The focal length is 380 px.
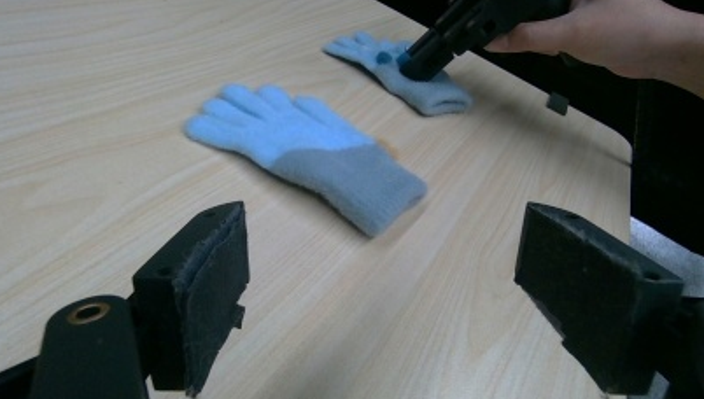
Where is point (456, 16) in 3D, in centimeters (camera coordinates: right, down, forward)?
(8.2, -14.4, 29.8)

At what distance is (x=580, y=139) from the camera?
0.358 m

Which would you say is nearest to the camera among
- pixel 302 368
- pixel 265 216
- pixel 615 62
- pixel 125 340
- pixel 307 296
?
pixel 125 340

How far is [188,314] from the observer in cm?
6.5

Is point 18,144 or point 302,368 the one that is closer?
point 302,368

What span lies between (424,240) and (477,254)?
0.102ft

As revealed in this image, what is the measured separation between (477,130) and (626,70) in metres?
0.109

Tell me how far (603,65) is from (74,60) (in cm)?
35.2

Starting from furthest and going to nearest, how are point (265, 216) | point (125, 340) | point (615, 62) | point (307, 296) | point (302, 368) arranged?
point (615, 62) > point (265, 216) > point (307, 296) > point (302, 368) > point (125, 340)

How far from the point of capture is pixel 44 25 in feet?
0.779

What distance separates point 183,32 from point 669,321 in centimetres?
31.6

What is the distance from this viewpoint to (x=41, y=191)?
157mm

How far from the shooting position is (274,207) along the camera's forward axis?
0.619ft

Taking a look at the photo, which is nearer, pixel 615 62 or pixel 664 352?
pixel 664 352

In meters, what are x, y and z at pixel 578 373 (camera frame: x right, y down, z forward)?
(0.103, 0.080, 0.172)

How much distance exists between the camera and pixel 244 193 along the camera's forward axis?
0.190 meters

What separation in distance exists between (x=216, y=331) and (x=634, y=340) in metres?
0.079

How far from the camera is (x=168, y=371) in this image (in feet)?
0.219

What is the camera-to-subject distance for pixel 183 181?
18.3 cm

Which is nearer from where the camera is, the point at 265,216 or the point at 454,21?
the point at 265,216

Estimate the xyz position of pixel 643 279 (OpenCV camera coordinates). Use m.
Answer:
(0.050, 0.014, 0.064)

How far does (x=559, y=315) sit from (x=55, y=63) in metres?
0.273

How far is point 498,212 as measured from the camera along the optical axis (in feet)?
0.784
